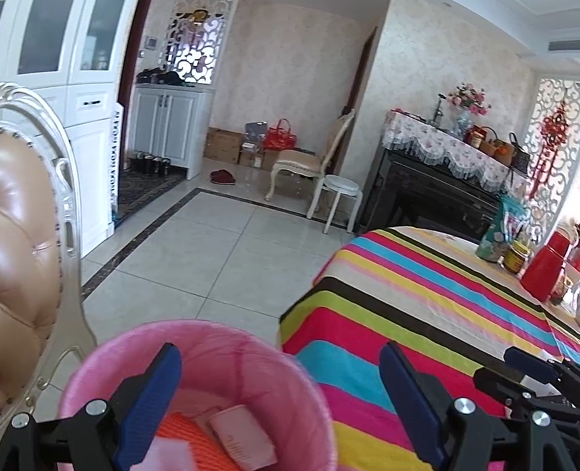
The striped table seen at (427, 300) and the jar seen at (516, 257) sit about 63.1 centimetres from each other.
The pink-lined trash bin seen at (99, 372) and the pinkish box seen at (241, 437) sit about 18.5 centimetres from each other.
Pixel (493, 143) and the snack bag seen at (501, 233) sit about 217.1 centimetres from each other.
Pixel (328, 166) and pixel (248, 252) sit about 163.1 centimetres from each other.
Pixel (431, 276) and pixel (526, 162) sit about 271.3 centimetres from each other.
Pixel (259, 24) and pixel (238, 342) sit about 441.2 centimetres from each other.
